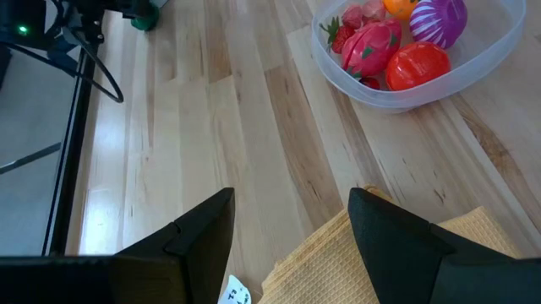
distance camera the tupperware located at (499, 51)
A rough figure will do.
Roughly 24 centimetres from the viewpoint.

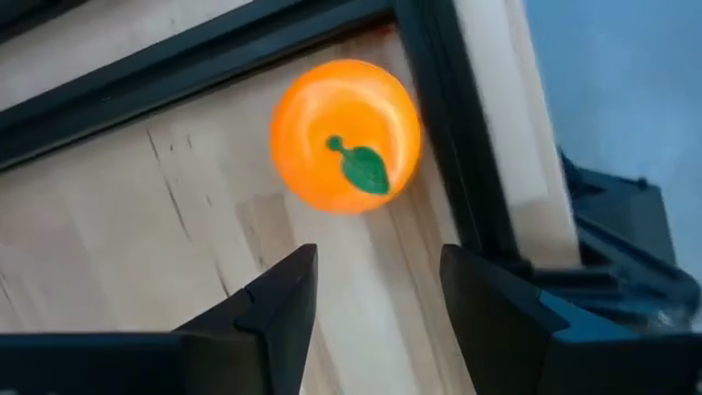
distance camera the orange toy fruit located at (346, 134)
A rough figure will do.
Roughly 11 centimetres from the viewpoint.

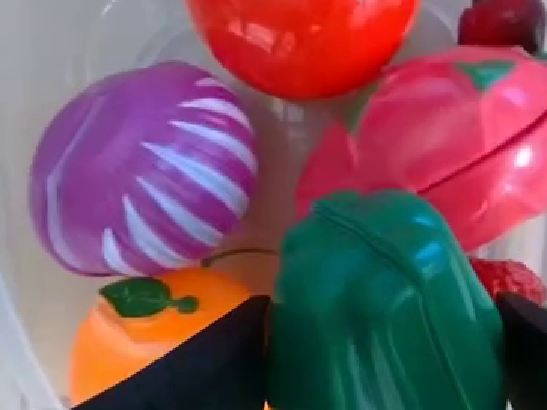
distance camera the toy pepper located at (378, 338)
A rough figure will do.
Roughly 8 centimetres from the viewpoint.

